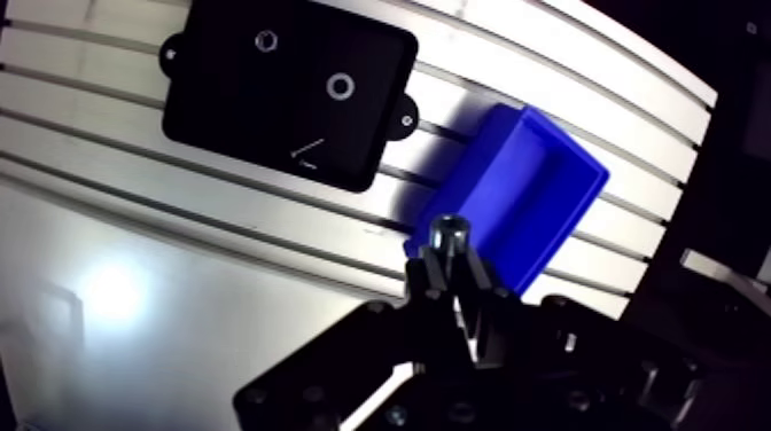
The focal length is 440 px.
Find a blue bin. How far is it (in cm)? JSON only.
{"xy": [523, 195], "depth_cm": 41.8}
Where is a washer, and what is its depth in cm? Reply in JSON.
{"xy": [342, 85], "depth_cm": 36.9}
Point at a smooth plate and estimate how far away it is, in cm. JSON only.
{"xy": [138, 311], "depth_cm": 43.6}
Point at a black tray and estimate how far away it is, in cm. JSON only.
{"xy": [230, 102], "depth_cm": 36.5}
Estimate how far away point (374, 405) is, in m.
0.487
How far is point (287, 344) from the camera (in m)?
0.458
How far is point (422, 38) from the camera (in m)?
0.362
